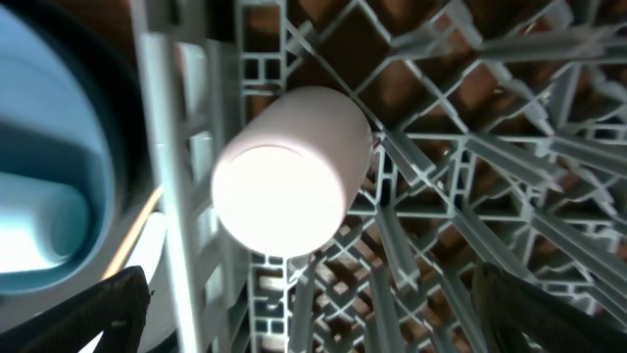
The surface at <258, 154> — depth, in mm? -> Roughly 121 millimeters from the viewpoint.
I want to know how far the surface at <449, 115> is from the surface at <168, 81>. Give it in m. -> The distance is about 0.163 meters.
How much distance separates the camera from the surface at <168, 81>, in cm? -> 12.4 centimeters.
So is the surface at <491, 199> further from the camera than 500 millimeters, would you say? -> no
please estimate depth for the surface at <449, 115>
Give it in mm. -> 202 millimeters, roughly.
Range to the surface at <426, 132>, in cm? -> The camera is 20.6 centimeters from the surface at <426, 132>.
